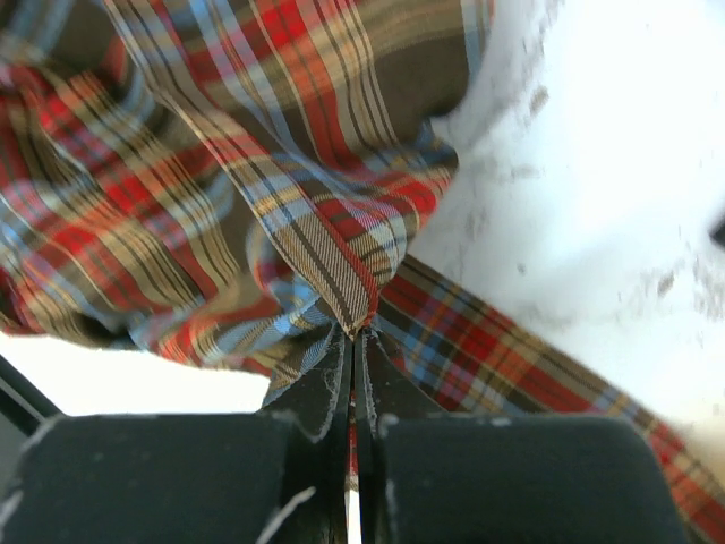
Using depth, how far is the surface at (631, 98) from the surface at (229, 139)? 213 millimeters
What's the depth to the surface at (557, 329)? 266 millimeters
Guess how far the surface at (631, 98) is from the lens. 238 millimeters
Could you work out the distance between the surface at (505, 333) and the surface at (586, 345)? 48 millimeters
Distance of the surface at (586, 345) from the lens? 265 millimeters
From this vantage point, how far off is the surface at (552, 27)? 238 millimeters
What distance is the surface at (505, 333) from the camera at? 269 millimeters
